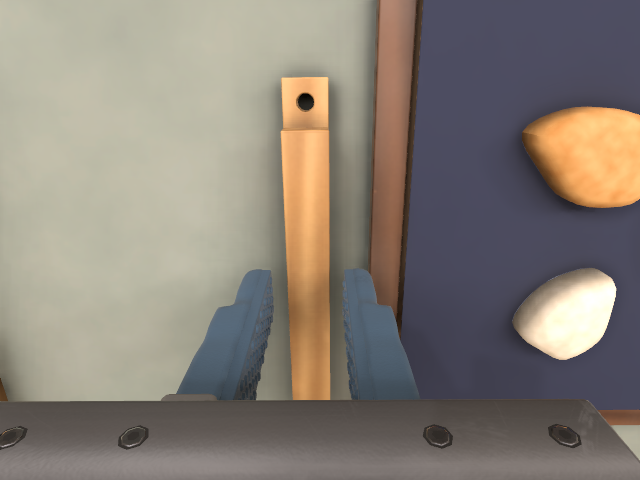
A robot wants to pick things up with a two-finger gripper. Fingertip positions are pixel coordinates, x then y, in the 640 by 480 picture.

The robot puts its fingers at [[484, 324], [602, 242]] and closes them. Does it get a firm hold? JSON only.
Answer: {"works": false, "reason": "slips"}

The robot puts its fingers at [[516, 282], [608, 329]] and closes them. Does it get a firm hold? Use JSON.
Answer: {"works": true}

